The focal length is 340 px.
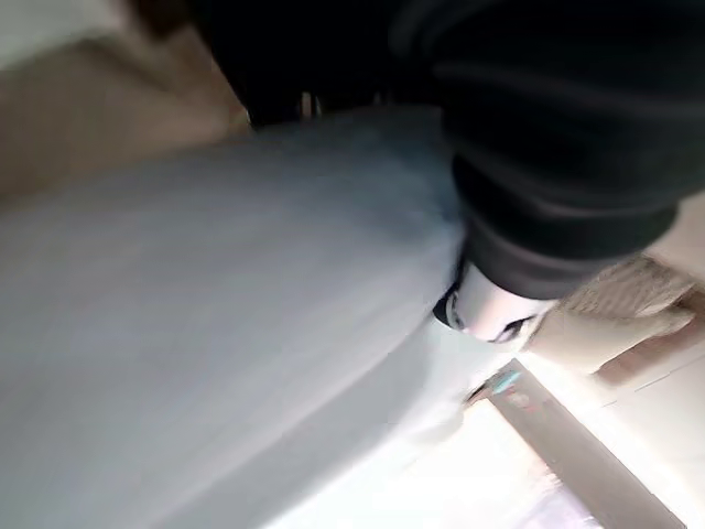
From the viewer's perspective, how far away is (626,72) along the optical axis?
10.6cm
